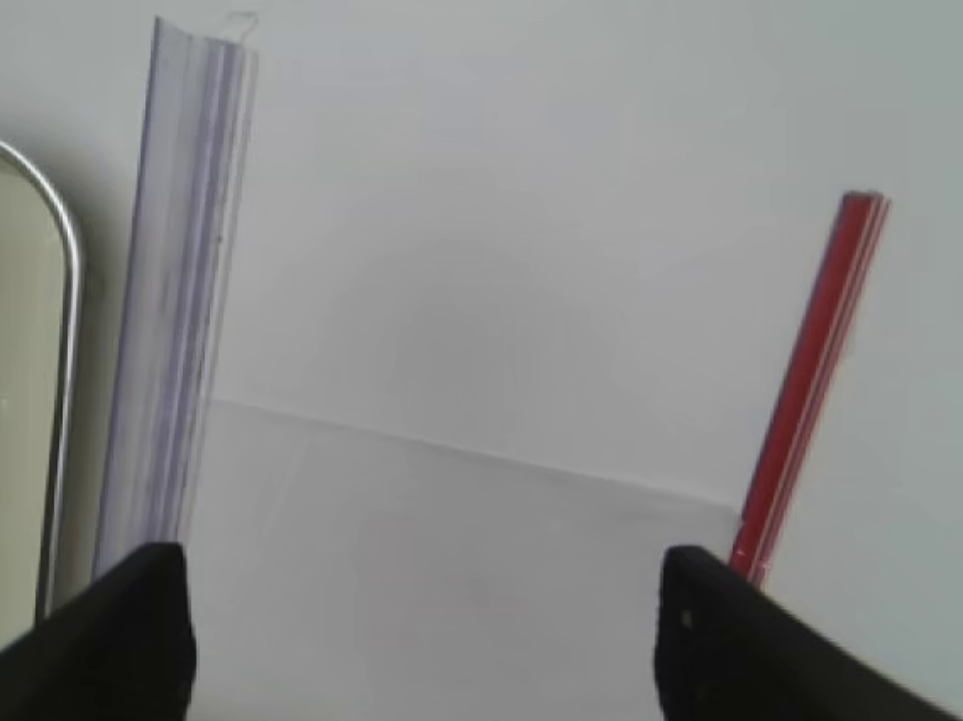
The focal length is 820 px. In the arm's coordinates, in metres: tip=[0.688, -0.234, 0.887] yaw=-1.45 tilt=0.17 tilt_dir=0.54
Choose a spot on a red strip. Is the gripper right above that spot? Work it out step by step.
Red strip: pixel (863, 210)
Where the gripper would land: (449, 411)
Error right in the picture ≈ 0.103 m
Error up in the picture ≈ 0.055 m
Picture right, in the arm's axes = (cos(yaw), sin(yaw)) = (cos(-1.45), sin(-1.45)) = (0.121, -0.993)
Picture up, in the arm's axes = (-sin(yaw), cos(yaw)) = (0.993, 0.121)
Move = error right × picture right + error up × picture up = 0.103 × (0.121, -0.993) + 0.055 × (0.993, 0.121) = (0.067, -0.096) m
Goal = tip + move = (0.688, -0.234) + (0.067, -0.096) = (0.755, -0.330) m
Length of the move = √(0.067² + (-0.096)²) = 0.117 m
Lined up (within 0.02 m)? 0.117 ≥ 0.02, so no
